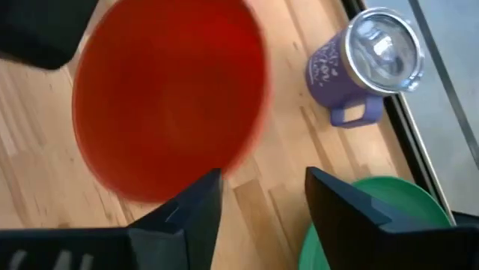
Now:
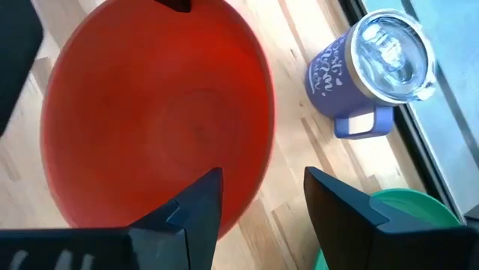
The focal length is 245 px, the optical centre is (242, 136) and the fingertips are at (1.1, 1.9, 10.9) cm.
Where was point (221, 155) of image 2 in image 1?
[224, 133]
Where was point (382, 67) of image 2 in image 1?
[374, 60]
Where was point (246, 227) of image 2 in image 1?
[243, 202]
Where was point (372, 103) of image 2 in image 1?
[363, 93]
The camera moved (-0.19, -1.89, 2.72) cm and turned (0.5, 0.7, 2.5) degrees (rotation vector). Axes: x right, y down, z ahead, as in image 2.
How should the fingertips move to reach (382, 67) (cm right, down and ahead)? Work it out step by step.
Match in image 1: (374, 60)
Lens distortion: small
Without the rotation = (374, 60) rotated by (-0.5, -0.7, -2.5) degrees = (366, 57)
Parallax in x = 366 - 382 = -16 px
Pixels from centre = 366 - 242 = 124 px
Depth = (focal length · move right - pixels from centre · move ahead) / parallax = (245 · (-0.19) - 124 · 2.72) / (-16) = (-46.55 - 337.28) / (-16) = -383.83 / (-16) = 24.0 cm
Right of the camera ≈ 13.9 cm
Down from the camera ≈ -6.8 cm
Offset = (right, down, depth) - fingertips = (13.9, -6.8, 24.0) - (1.1, 1.9, 10.9) = (12.8, -8.7, 13.1) cm
If I closed now, would that point be between the fingertips? no
